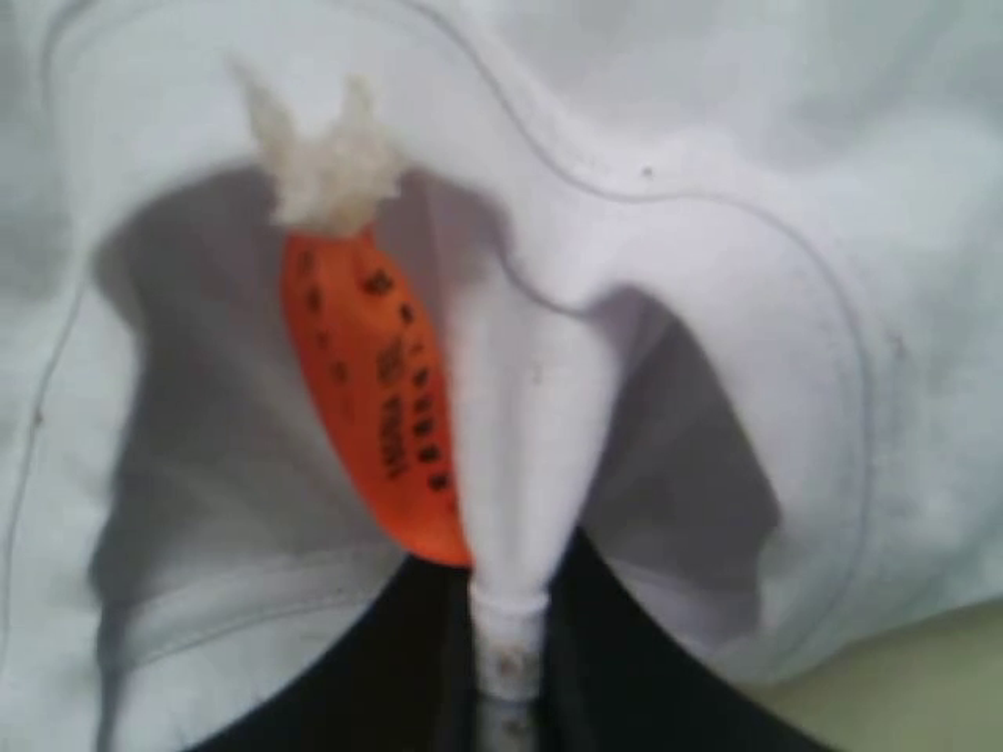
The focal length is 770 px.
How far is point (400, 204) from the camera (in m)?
0.098
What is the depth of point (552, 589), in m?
0.086
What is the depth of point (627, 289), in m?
0.102
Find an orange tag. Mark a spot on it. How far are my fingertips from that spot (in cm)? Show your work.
Where the fingertips would meet: at (509, 547), depth ≈ 12.0 cm
Orange tag: at (361, 325), depth ≈ 9.6 cm
Forward = object depth - fingertip depth = 9.6 - 12.0 = -2.4 cm
Right of the fingertips ≈ -1.9 cm
Down from the fingertips ≈ -3.4 cm
Total distance = √(forward² + right² + down²) = √((-2.4)² + (-1.9)² + (-3.4)²) = 4.6 cm
